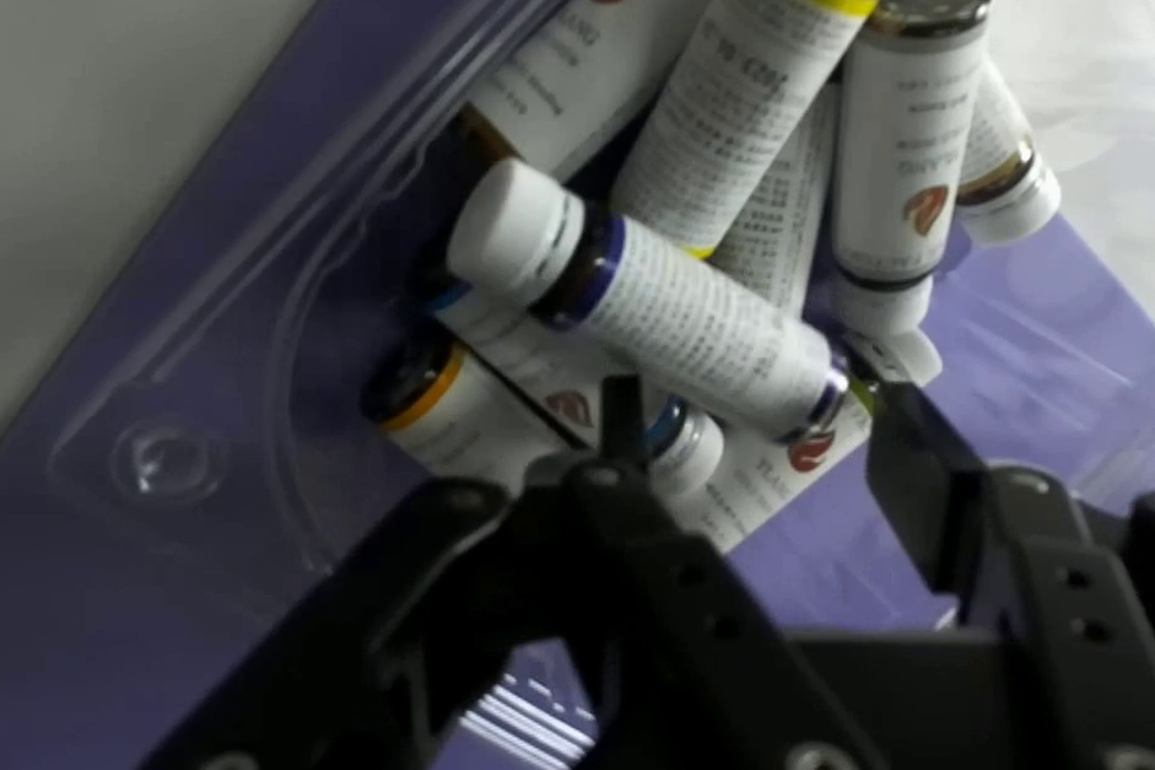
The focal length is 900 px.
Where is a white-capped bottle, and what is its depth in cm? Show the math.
Position in the image: (566, 258)
Edge pixels: (624, 357), (680, 252)
Span in pixels = √((680 - 624)² + (357 - 252)²) = 119 px
Actual span ≈ 2.1 cm
Distance = focal length · actual span / span in pixels = 900 · 2.1 / 119 = 15.9 cm
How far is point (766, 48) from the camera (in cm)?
13.6
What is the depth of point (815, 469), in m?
0.202
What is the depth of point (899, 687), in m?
0.089
